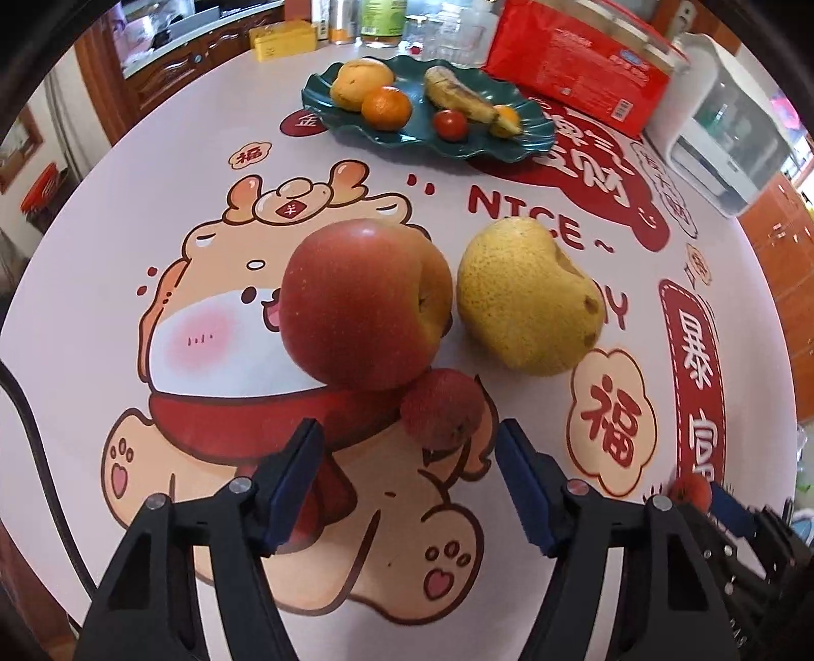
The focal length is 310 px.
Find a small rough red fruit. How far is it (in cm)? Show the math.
Location: (442, 407)
Opposite edges: (411, 436), (474, 382)
Size in the image = √((474 − 411)² + (436 − 382)²) = 83 px
Actual size ≈ 3.2 cm
Distance from the camera = focal length × actual size / size in the image = 310 × 3.2 / 83 = 12.0 cm
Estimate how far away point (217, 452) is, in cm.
12.0
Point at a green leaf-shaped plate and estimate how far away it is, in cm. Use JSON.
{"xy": [315, 96], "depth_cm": 20.1}
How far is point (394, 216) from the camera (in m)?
0.180
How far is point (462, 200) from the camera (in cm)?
19.3
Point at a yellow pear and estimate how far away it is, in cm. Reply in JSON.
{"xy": [529, 295], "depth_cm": 10.5}
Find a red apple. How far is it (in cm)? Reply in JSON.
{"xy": [366, 305], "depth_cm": 9.0}
